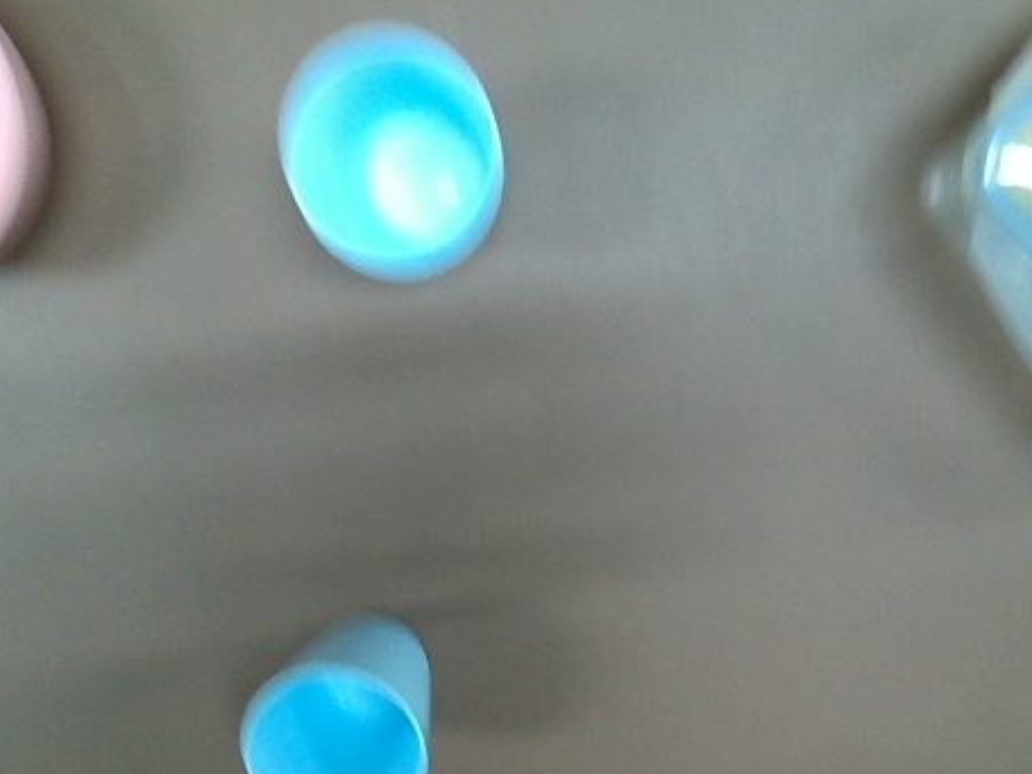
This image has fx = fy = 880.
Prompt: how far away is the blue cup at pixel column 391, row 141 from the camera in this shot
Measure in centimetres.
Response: 37.5 cm

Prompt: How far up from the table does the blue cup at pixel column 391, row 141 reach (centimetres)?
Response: 6.4 cm

